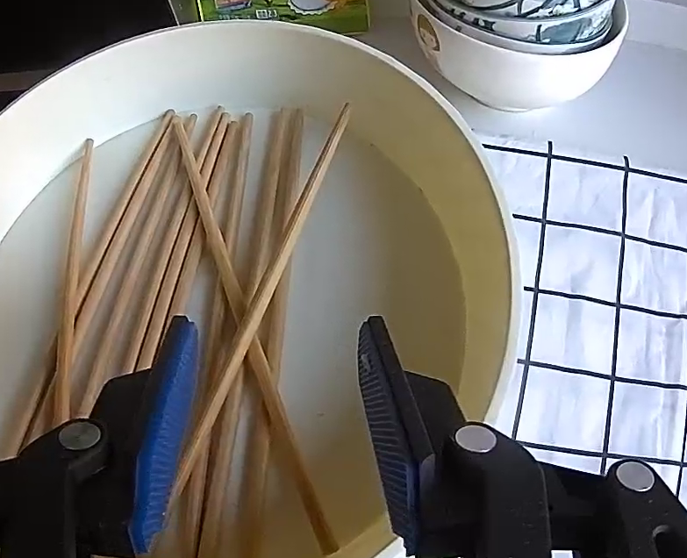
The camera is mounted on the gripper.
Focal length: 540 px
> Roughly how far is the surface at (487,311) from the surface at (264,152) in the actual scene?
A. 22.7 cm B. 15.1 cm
B
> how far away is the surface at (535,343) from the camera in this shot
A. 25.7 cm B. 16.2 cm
A
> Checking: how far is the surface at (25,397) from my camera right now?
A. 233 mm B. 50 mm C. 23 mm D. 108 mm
A
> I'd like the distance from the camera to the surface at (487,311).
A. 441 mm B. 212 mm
B
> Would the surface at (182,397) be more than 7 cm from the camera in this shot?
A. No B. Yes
B
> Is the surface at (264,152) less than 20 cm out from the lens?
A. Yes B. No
B
